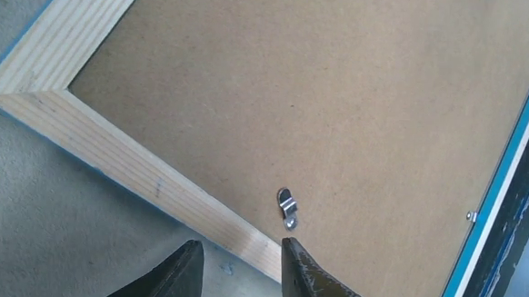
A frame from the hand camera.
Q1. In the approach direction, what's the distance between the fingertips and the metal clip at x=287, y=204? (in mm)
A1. 35

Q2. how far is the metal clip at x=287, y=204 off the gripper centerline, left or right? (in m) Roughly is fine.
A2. 0.02 to the right

